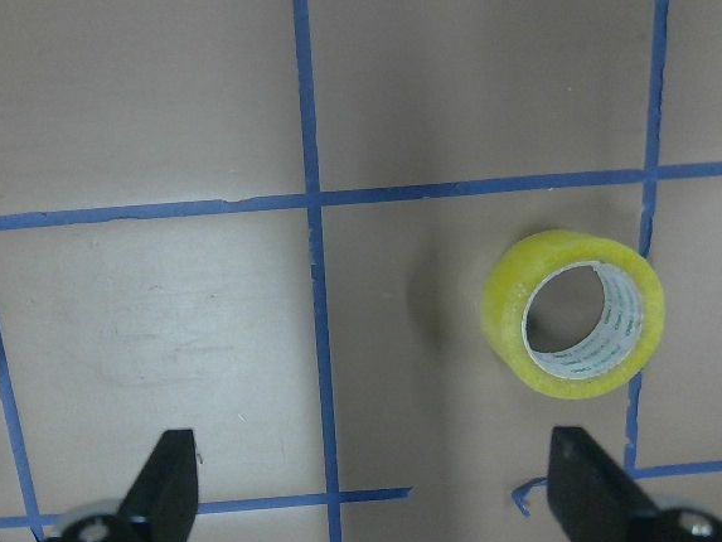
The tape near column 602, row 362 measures 11.8 centimetres across.
